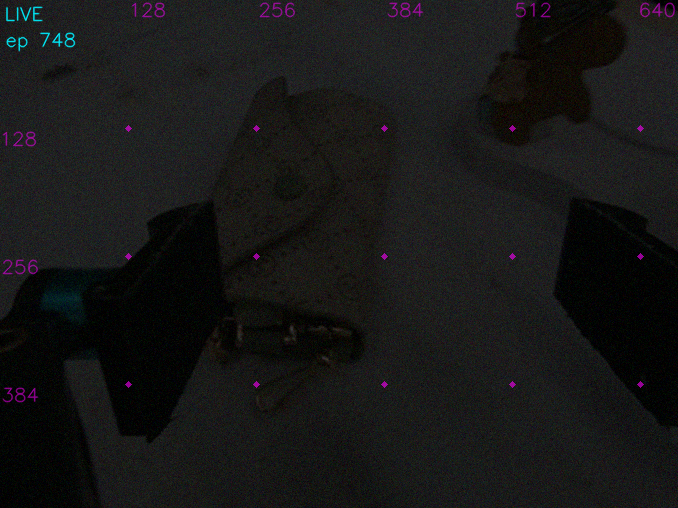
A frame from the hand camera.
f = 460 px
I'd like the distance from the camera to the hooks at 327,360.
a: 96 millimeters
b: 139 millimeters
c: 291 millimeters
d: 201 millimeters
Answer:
b: 139 millimeters
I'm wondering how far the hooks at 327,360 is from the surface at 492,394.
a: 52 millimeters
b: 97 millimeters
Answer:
a: 52 millimeters
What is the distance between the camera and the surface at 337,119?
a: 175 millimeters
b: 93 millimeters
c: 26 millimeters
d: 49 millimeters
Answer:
a: 175 millimeters
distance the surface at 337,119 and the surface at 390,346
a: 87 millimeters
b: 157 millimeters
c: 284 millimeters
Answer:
a: 87 millimeters
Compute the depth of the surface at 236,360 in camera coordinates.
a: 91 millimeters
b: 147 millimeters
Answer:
b: 147 millimeters
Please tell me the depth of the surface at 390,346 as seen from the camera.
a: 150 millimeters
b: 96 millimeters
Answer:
a: 150 millimeters
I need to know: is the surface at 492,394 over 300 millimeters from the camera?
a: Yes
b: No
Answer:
b: No
